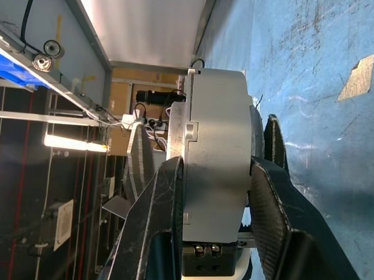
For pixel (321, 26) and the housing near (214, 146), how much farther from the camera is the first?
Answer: 10.9 cm
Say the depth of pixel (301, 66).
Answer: 22.3 cm
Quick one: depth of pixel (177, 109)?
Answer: 11.1 cm
